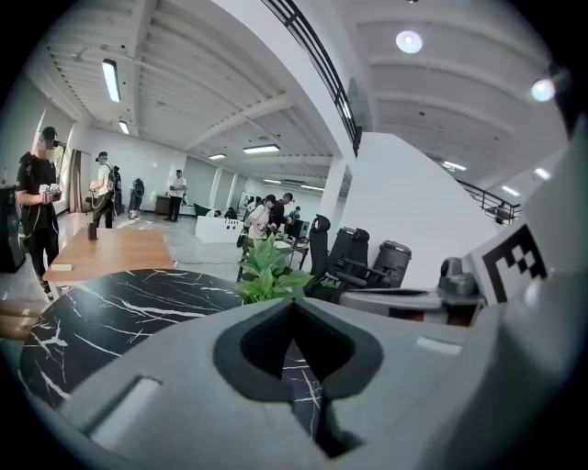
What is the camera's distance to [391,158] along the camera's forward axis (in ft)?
8.786

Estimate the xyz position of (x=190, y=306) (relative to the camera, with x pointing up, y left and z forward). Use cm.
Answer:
(-23.9, 33.4, 35.5)

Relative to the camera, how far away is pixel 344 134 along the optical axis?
6.919 feet

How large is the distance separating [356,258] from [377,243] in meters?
1.408

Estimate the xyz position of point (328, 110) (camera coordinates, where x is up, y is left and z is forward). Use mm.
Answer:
(1687, -477, 1511)

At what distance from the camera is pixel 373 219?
111.21 inches

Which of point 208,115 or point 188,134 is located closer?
point 208,115

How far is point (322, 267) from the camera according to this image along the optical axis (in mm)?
1361

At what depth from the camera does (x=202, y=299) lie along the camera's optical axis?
40.4 cm

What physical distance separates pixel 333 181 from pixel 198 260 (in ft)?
10.429

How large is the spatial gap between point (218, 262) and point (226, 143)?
3446 millimetres

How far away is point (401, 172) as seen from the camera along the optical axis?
256.9 centimetres

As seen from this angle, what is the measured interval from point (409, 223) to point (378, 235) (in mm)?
735

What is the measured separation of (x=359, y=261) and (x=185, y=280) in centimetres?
186.8

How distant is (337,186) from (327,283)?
1.949 meters

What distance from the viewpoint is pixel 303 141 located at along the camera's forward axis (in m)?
2.743

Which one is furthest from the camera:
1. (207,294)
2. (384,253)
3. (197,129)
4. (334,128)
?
(197,129)

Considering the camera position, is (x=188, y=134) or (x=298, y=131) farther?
(x=188, y=134)

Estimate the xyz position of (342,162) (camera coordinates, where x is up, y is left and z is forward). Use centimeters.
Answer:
(143.2, -99.1, 257.7)

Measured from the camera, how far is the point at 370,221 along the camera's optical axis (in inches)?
112.33

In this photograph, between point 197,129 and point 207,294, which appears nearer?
point 207,294

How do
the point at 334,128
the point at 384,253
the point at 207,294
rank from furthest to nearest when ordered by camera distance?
the point at 384,253
the point at 334,128
the point at 207,294

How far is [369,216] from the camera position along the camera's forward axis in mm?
2877
